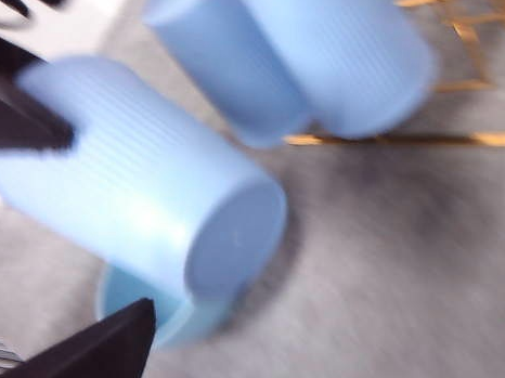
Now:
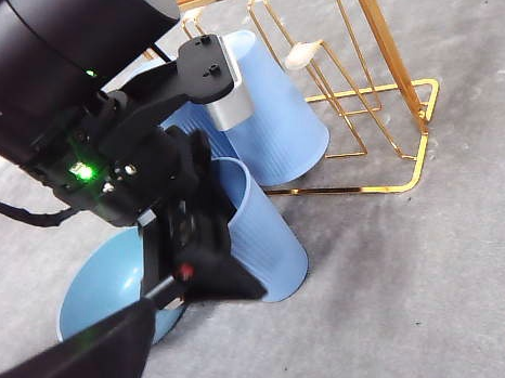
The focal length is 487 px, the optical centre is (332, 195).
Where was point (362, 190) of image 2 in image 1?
[486, 141]
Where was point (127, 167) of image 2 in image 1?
moved
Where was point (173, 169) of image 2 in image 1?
moved
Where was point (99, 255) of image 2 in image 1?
hidden
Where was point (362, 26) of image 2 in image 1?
out of view
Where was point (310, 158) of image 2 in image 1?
[408, 95]
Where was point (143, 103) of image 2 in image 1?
moved
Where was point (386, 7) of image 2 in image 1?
out of view
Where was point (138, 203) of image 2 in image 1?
moved
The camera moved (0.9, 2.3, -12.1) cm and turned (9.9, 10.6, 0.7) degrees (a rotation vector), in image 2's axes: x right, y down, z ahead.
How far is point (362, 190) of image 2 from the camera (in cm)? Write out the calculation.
In image 1: (486, 141)
Lens distortion: small
Without the rotation = (486, 141) rotated by (-9.9, -10.6, -0.7) degrees = (391, 225)
Disparity in y = 225 − 190 = 35 px
Pixels from centre = 225 − 195 = 30 px
Depth = (focal length × move down − pixels from centre × move ahead) / disparity = (487 × 2.3 − 30 × (-12.1)) / 35 = (1120.1 − (-363)) / 35 = 1483.1 / 35 = 42.4 cm
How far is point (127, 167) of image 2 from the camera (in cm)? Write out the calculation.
In image 1: it moved, so can't triangulate
Depth ≈ 25.8 cm
